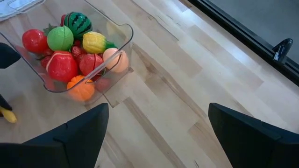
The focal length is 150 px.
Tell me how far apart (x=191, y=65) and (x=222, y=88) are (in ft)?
0.277

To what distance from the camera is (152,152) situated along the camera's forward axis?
0.920 ft

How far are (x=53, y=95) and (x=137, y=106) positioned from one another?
184mm

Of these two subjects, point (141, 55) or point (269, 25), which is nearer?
point (141, 55)

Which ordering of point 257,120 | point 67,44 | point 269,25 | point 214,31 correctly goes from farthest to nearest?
point 269,25, point 214,31, point 67,44, point 257,120

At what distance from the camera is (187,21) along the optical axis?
1.384 ft

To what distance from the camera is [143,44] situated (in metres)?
0.385

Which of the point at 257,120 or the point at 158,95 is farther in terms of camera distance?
the point at 158,95

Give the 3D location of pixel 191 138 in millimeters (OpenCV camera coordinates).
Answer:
(83, 106, 292)

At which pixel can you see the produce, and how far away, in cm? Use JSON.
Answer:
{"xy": [74, 51], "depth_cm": 33.1}

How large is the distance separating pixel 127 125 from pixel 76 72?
148mm

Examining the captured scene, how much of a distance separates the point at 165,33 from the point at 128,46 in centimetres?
11.1

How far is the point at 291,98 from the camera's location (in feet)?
1.093

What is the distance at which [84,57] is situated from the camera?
306 millimetres

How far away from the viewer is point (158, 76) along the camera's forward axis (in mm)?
348

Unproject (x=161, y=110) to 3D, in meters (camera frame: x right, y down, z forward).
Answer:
(0.026, 0.055, 0.315)

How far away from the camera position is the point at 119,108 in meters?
0.315

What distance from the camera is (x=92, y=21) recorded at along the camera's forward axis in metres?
0.415
